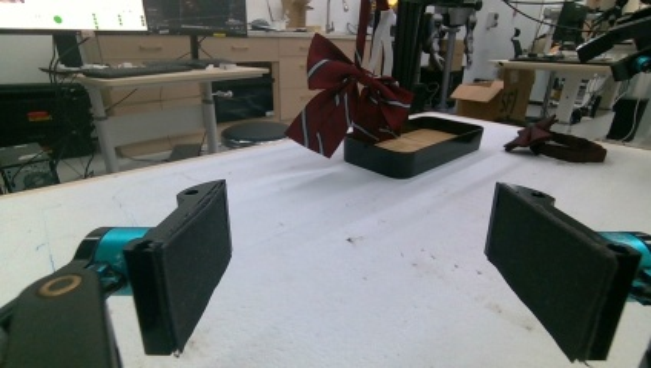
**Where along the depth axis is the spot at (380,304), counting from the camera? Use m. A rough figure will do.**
0.2

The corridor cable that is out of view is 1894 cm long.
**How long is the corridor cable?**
The corridor cable is 1894 cm long.

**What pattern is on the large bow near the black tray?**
It has light-coloured stripes across dark red fabric.

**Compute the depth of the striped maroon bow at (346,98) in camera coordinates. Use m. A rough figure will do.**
0.3

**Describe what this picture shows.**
Two black gripper jaws face a white table holding a shallow dark tray and dark red bows, with desks, monitors and other equipment in the room behind.

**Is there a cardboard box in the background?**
Yes, there is an open cardboard box in the background on the right.

